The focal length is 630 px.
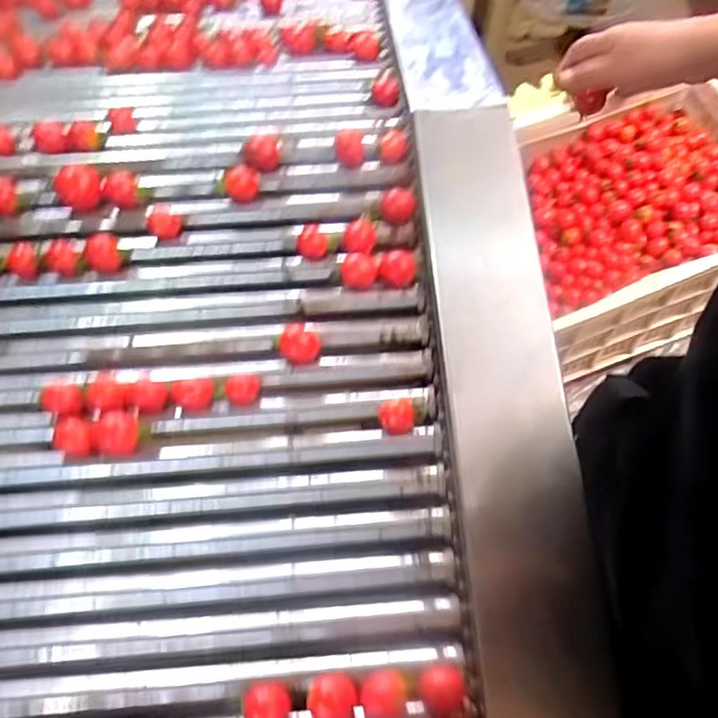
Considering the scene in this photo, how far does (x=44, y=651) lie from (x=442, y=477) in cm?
29.4

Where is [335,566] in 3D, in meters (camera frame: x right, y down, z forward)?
(-0.016, 0.147, 0.431)

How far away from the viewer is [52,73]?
73.3 centimetres

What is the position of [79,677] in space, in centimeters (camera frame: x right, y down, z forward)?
(-18.4, 21.0, 40.8)

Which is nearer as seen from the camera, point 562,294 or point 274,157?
point 274,157

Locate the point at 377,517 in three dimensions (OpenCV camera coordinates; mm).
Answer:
(14, 115, 445)

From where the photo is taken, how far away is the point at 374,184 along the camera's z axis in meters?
0.567

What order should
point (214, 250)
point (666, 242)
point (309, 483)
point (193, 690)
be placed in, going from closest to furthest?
1. point (193, 690)
2. point (309, 483)
3. point (214, 250)
4. point (666, 242)

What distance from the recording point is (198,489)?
0.460m

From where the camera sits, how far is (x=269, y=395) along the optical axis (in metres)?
0.486

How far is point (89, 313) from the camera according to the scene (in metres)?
0.526

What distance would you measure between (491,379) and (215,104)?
1.331 feet

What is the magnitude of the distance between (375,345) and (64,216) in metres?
0.291

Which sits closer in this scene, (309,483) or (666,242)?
(309,483)

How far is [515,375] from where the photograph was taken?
1.510 ft

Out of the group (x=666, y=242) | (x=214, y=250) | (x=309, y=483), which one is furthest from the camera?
(x=666, y=242)

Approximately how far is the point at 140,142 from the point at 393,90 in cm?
24.2

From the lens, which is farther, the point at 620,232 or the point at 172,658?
the point at 620,232

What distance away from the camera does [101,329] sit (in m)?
0.519

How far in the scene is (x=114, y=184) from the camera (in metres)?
0.555

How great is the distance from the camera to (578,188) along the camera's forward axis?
0.997 meters

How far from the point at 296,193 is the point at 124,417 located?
24.1 centimetres

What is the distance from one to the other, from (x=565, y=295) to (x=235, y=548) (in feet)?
2.304
